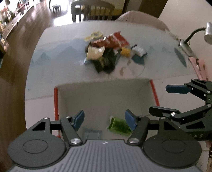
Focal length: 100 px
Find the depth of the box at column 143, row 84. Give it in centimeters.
~31.4 cm
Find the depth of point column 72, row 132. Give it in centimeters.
~7.0 cm
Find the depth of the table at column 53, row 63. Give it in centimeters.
~37.5 cm
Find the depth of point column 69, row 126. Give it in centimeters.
~8.1 cm
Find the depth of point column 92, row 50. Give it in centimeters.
~36.8 cm
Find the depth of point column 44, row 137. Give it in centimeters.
~5.7 cm
